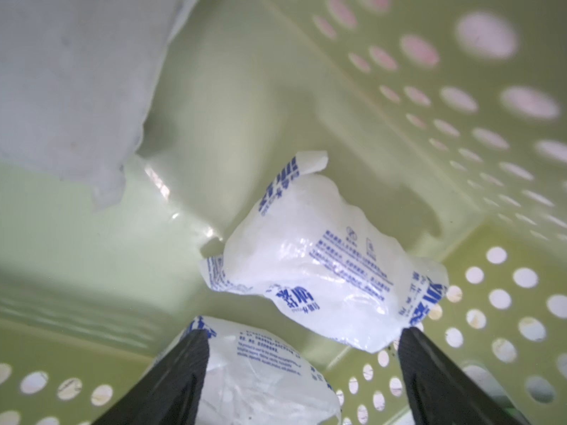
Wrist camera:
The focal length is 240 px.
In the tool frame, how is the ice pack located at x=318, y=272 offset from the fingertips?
right: 5 millimeters; up: 23 millimeters; forward: 13 millimeters

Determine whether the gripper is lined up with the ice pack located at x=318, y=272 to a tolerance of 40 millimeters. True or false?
true

